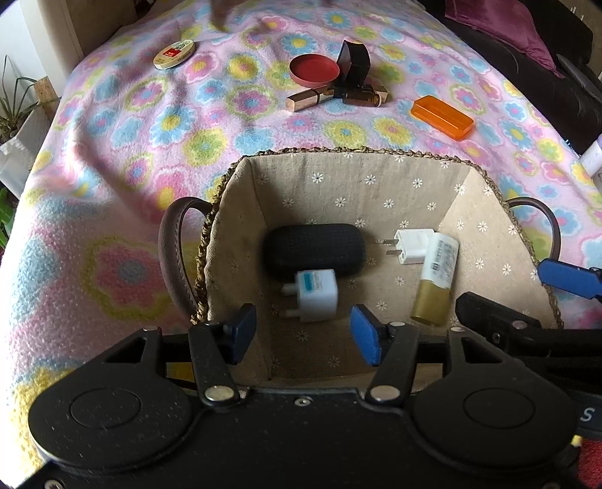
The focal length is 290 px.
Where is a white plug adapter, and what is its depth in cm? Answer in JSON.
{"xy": [316, 295], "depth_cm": 20.2}
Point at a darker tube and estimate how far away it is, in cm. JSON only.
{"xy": [363, 98], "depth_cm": 33.7}
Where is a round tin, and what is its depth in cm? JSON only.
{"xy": [174, 55], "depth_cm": 34.1}
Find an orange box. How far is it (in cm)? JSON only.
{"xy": [442, 117], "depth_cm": 32.4}
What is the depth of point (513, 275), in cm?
18.1
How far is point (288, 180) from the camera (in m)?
0.23
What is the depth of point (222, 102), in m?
0.31
